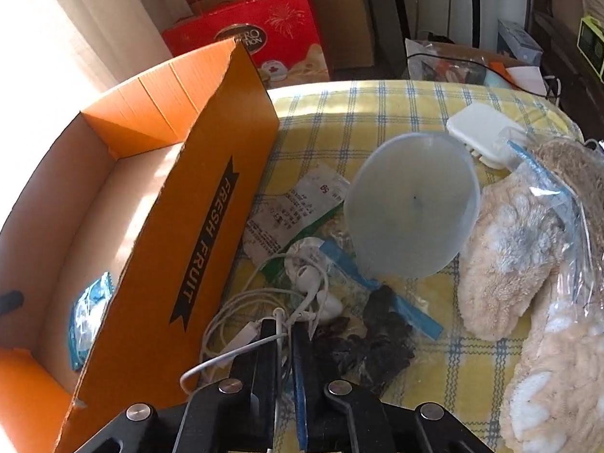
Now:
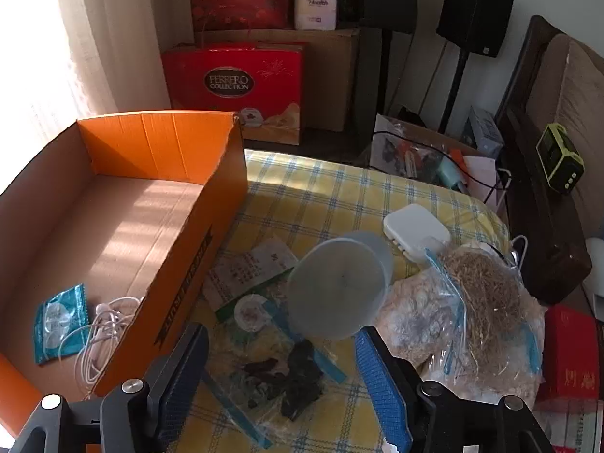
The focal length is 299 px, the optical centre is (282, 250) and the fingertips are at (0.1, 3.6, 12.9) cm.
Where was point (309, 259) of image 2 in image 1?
[367, 172]
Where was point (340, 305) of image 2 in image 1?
[419, 230]
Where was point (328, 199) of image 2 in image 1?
[375, 116]
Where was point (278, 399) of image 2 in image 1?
[355, 373]
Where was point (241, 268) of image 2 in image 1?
[285, 210]
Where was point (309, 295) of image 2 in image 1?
[378, 223]
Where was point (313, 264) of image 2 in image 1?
[375, 182]
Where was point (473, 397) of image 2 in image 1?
[603, 332]
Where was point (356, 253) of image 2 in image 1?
[428, 153]
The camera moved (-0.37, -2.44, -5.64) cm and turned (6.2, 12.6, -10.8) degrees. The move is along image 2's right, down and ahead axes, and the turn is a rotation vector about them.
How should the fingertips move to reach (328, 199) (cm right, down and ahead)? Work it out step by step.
In image 1: (375, 116)
Lens distortion: too large to triangulate
Estimated depth ≈ 32.5 cm
Right of the camera ≈ 5.1 cm
Down from the camera ≈ -5.7 cm
Offset = (right, down, depth) - fingertips = (5.1, -5.7, 32.5) - (0.1, 3.6, 12.9) = (5.0, -9.3, 19.6) cm
Between the fingers? no
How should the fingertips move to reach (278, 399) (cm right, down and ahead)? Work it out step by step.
In image 1: (355, 373)
Lens distortion: too large to triangulate
Estimated depth ≈ 19.8 cm
Right of the camera ≈ -0.2 cm
Down from the camera ≈ 10.9 cm
Offset = (right, down, depth) - fingertips = (-0.2, 10.9, 19.8) - (0.1, 3.6, 12.9) = (-0.3, 7.3, 6.9) cm
Between the fingers? no
